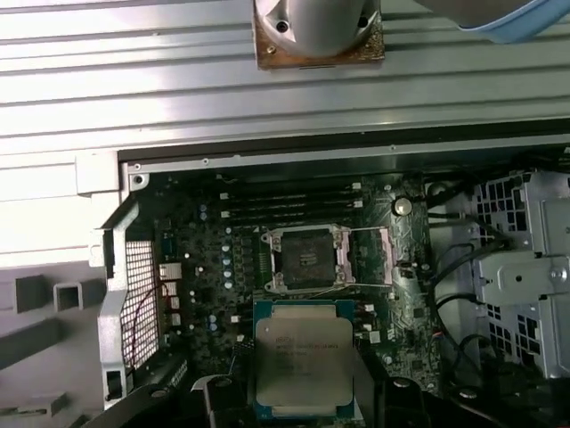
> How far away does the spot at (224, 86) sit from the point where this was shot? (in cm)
About 43.5 centimeters from the camera.
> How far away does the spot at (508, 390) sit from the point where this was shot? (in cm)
About 32.7 centimeters from the camera.
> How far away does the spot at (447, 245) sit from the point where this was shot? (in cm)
About 42.1 centimeters from the camera.
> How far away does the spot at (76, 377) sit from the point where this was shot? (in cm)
About 40.6 centimeters from the camera.
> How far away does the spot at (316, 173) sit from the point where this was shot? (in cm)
About 38.6 centimeters from the camera.
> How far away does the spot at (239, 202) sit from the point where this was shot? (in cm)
About 40.2 centimeters from the camera.
